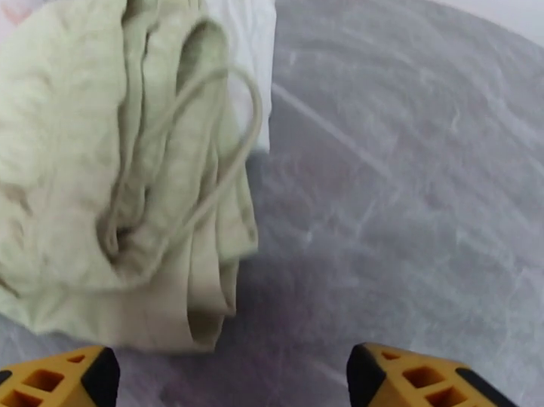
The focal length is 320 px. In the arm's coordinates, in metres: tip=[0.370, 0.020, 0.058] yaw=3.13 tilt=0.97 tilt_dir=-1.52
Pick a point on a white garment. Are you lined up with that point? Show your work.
White garment: pixel (250, 38)
Going straight down, the gripper lands at: (248, 362)
Offset right in the image ≈ 0.009 m
Offset up in the image ≈ 0.238 m
Image right, in the arm's axes = (cos(yaw), sin(yaw)) = (cos(3.13), sin(3.13)) = (-1.000, 0.012)
Image up, in the arm's axes = (-sin(yaw), cos(yaw)) = (-0.012, -1.000)
Move = offset right * image right + offset up * image up = 0.009 * (-1.000, 0.012) + 0.238 * (-0.012, -1.000) = (-0.012, -0.238) m
Goal = tip + move = (0.370, 0.020) + (-0.012, -0.238) = (0.358, -0.218) m
Distance to move = sqrt((-0.012)^2 + (-0.238)^2) = 0.238 m
Lined up (within 0.02 m)? 0.238 >= 0.02, so no
